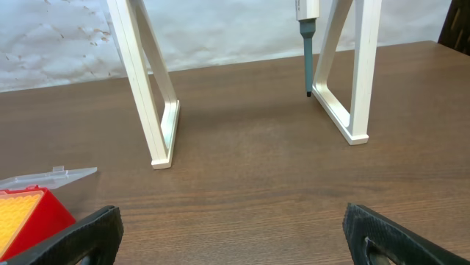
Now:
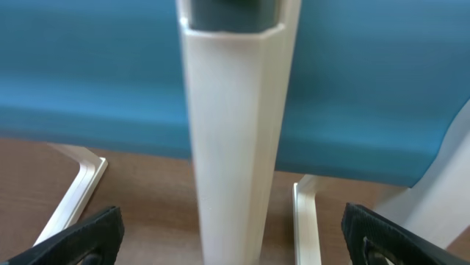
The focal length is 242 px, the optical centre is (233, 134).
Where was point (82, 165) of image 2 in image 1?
[166, 101]
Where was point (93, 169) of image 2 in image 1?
[175, 103]
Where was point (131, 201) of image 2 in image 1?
[205, 117]
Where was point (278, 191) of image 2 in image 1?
[301, 93]
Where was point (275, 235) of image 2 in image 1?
[310, 109]
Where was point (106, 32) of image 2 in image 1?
out of view
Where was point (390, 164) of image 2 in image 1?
out of view
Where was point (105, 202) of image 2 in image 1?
[187, 122]
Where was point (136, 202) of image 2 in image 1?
[209, 116]
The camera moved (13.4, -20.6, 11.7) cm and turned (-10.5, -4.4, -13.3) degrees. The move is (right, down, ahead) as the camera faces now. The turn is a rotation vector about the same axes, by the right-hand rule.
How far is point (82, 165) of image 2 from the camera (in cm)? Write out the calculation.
Match in image 1: (166, 101)
Lens distortion: small
Corrected for the turn = (166, 101) rotated by (10.5, 4.4, 13.3) degrees = (198, 42)
Parallax in y = 42 − 165 = -123 px
Pixels from centre = 42 − 134 = -92 px
Depth = (focal length × move down − pixels from centre × move ahead) / parallax = (242 × (-20.6) − (-92) × 11.7) / (-123) = (-4985.2 − (-1076.4)) / (-123) = -3908.8 / (-123) = 31.8 cm
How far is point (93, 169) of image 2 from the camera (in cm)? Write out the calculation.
Match in image 1: (175, 103)
Lens distortion: small
Corrected for the turn = (175, 103) rotated by (10.5, 4.4, 13.3) degrees = (206, 46)
Parallax in y = 46 − 169 = -123 px
Pixels from centre = 46 − 134 = -88 px
Depth = (focal length × move down − pixels from centre × move ahead) / parallax = (242 × (-20.6) − (-88) × 11.7) / (-123) = (-4985.2 − (-1029.6)) / (-123) = -3955.6 / (-123) = 32.2 cm
